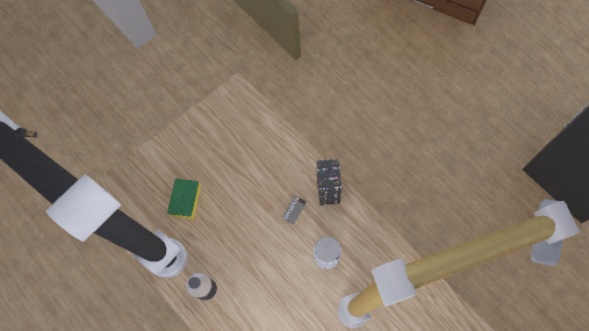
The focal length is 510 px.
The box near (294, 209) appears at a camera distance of 1.5m.
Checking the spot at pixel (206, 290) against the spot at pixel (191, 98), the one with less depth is the spot at pixel (206, 290).
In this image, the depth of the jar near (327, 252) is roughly 1.4m.
